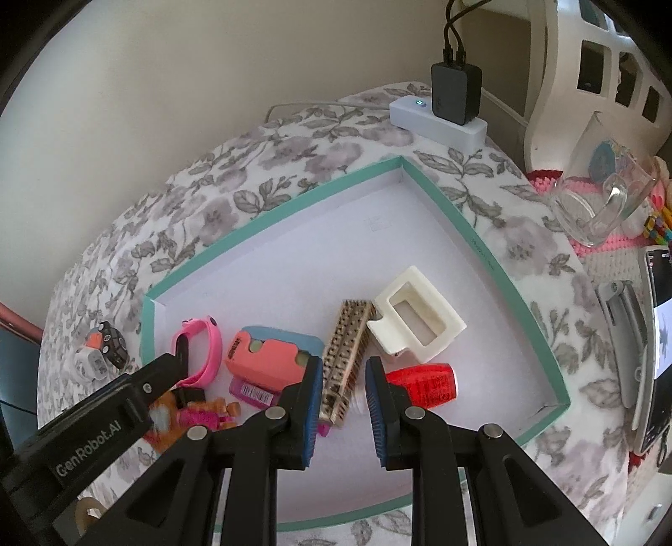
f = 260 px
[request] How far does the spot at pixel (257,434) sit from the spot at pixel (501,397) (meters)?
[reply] 0.15 meters
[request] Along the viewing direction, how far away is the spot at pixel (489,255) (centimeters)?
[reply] 15 centimeters
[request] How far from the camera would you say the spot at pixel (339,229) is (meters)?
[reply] 0.22 meters
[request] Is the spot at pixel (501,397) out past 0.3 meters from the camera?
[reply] No
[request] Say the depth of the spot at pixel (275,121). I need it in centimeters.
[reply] 35 centimeters
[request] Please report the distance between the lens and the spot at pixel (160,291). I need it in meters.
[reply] 0.22 meters
